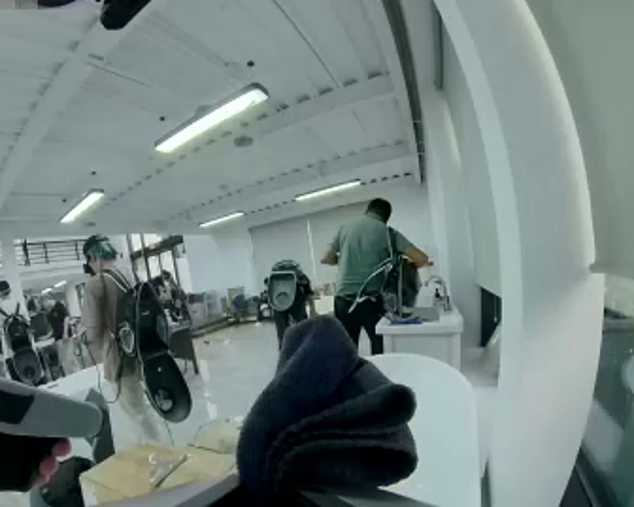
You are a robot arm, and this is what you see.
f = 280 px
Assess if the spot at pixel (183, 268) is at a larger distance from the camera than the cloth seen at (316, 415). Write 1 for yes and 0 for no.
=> 1
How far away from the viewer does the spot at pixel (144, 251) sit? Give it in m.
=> About 4.265 m.
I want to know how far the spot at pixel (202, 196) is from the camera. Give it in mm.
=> 4877 mm from the camera.
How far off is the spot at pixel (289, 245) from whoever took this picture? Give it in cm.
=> It's 505.5 cm away.
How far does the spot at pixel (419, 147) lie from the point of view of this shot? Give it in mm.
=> It's 4196 mm away.
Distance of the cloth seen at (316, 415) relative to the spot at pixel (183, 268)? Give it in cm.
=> 488.2 cm or so.
